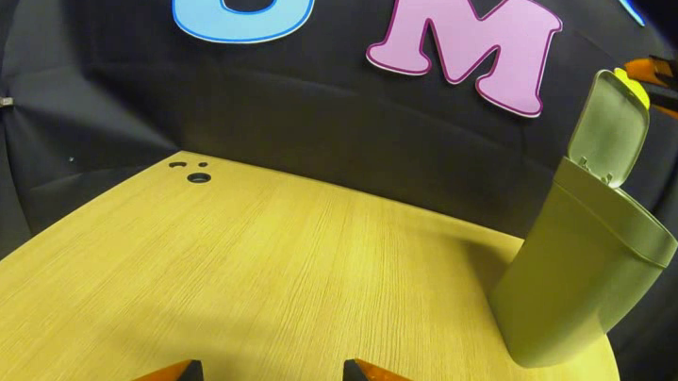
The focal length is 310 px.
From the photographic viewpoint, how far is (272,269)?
1.327 ft

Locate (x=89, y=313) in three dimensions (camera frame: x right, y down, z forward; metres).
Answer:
(-0.284, 0.155, 0.232)

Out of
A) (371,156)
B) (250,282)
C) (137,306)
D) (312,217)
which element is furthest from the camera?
(371,156)

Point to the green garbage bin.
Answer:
(573, 282)

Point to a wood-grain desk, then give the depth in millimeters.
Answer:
[252, 282], 369 millimeters

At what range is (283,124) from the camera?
627mm

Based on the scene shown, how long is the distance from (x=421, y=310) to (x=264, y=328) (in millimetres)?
228

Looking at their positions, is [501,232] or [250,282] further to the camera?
[501,232]

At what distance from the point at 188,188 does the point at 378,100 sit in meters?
0.44

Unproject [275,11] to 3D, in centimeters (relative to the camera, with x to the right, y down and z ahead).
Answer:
(-9.3, -39.6, 48.0)

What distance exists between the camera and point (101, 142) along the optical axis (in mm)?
593

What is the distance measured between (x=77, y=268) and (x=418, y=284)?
20.36 inches

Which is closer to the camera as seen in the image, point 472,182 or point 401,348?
point 401,348

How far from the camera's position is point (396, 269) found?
0.48 m

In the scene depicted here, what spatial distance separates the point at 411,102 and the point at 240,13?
38.2 centimetres

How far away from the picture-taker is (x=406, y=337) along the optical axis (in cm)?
34.1

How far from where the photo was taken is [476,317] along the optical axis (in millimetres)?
405

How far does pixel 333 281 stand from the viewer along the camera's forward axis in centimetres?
41.4

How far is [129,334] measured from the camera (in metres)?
0.23
